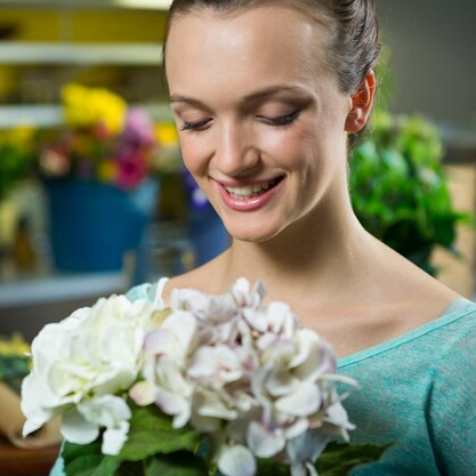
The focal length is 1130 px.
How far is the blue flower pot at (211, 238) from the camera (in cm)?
260.7
